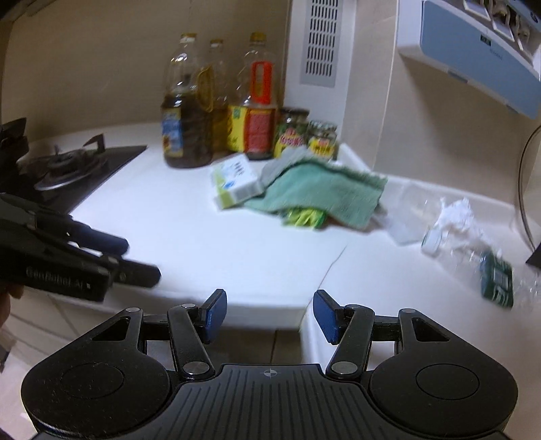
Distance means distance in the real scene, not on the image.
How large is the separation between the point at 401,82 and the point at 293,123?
0.792 feet

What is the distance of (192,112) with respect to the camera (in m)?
0.431

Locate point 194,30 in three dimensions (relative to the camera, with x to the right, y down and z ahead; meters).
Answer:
(-0.204, -0.562, 0.514)

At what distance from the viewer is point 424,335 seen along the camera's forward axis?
0.232 ft

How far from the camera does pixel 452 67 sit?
0.209m

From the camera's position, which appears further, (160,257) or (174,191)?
(174,191)

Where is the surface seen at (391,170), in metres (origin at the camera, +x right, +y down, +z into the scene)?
(0.203, -0.104, 0.374)

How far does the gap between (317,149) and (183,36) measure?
14.55 inches

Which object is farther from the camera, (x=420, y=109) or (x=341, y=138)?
(x=341, y=138)

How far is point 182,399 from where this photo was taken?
0.044 meters

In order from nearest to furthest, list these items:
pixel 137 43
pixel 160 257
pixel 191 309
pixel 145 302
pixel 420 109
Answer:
pixel 191 309, pixel 145 302, pixel 160 257, pixel 420 109, pixel 137 43

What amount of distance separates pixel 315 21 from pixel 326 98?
0.630 feet

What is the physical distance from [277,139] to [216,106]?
16.4cm

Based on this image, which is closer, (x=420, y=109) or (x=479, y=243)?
(x=479, y=243)

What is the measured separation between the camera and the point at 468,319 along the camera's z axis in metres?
0.209

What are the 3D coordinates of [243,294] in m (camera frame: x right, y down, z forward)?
(-0.023, 0.058, 0.235)

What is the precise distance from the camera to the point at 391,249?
0.309 meters

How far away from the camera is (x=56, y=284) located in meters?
0.089

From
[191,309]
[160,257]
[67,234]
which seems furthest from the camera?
[160,257]

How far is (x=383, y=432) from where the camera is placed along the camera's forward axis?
33 millimetres

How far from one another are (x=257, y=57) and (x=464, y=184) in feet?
1.591

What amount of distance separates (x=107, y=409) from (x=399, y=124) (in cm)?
43.1

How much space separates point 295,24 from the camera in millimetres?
411
